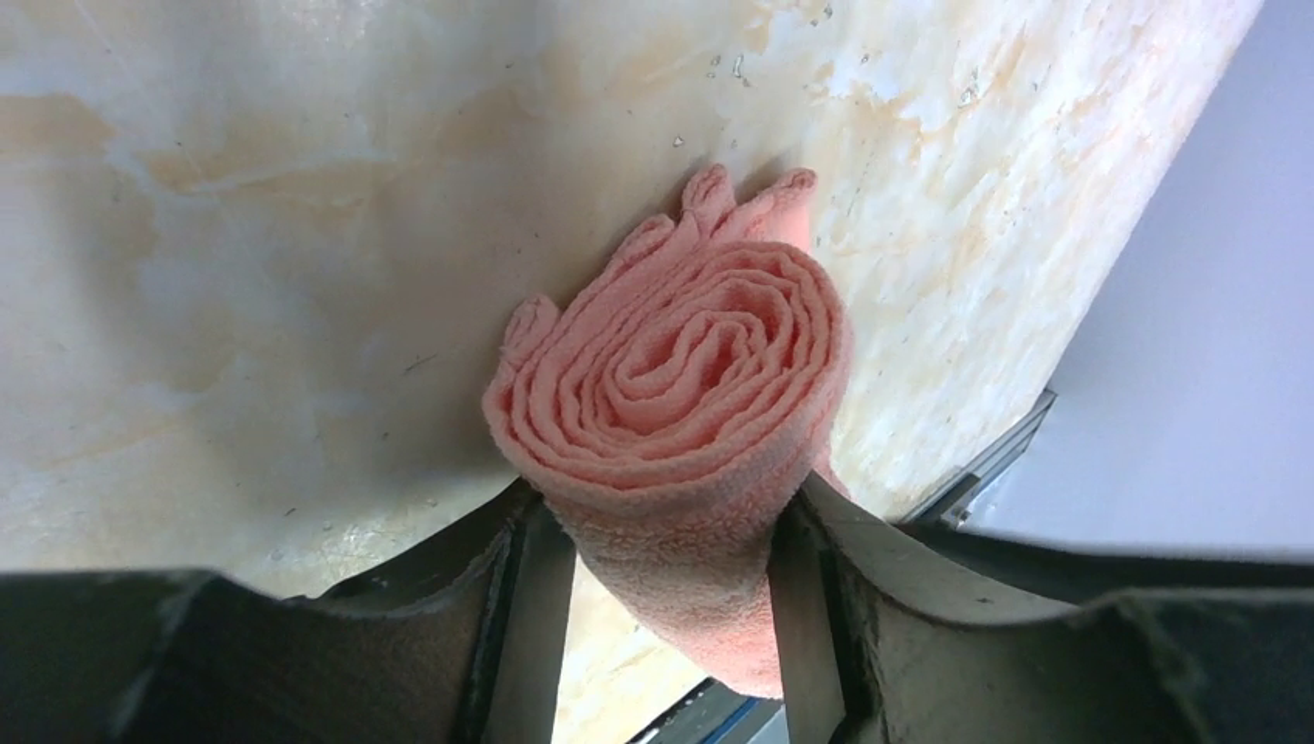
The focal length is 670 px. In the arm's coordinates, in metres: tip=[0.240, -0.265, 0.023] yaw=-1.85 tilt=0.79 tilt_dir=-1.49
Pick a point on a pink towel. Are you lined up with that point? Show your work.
Pink towel: pixel (663, 396)
Going straight down, the gripper lands at: (617, 421)
Error right in the image ≈ -0.015 m (measured parallel to the ground, though from here the point appears right of the landing spot)
Error up in the image ≈ 0.033 m
Image right, in the arm's axes = (cos(yaw), sin(yaw)) = (cos(-1.85), sin(-1.85)) = (-0.276, -0.961)
Image up, in the arm's axes = (-sin(yaw), cos(yaw)) = (0.961, -0.276)
Move = error right · image right + error up · image up = -0.015 · (-0.276, -0.961) + 0.033 · (0.961, -0.276) = (0.036, 0.005) m
Target = tip + move = (0.240, -0.265) + (0.036, 0.005) = (0.276, -0.260) m
Length of the move = √(0.036² + 0.005²) = 0.036 m
Lined up (within 0.02 m)? 0.036 ≥ 0.02, so no
